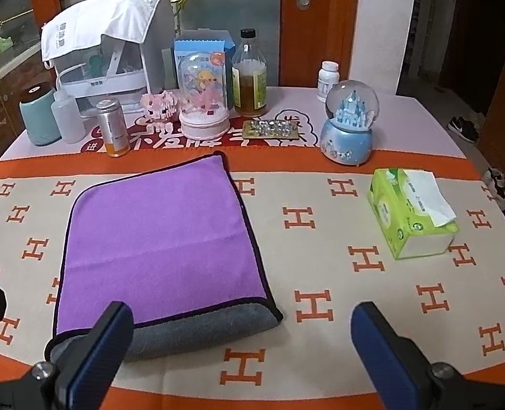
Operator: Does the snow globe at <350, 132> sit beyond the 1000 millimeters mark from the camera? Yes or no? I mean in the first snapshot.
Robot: No
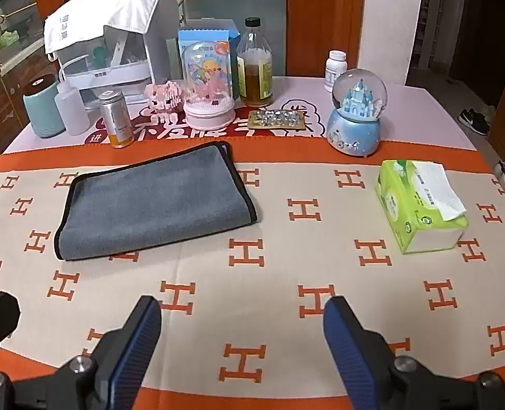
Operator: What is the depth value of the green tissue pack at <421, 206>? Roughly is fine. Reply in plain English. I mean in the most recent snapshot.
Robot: Close to 388 millimeters.
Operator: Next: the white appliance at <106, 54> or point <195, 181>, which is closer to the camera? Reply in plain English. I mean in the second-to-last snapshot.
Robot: Point <195, 181>.
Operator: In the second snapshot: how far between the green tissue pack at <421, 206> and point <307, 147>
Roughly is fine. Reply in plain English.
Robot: Estimated: 253 millimeters.
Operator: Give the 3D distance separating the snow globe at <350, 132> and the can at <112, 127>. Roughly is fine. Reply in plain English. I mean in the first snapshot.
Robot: Somewhere around 445 millimeters.
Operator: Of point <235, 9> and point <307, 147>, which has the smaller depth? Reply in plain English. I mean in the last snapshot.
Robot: Should be point <307, 147>.
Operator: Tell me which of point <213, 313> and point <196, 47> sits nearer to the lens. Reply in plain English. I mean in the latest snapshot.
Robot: Point <213, 313> is closer to the camera.
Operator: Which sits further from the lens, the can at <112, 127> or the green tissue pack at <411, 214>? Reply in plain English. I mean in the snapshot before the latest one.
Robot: The can is the more distant one.
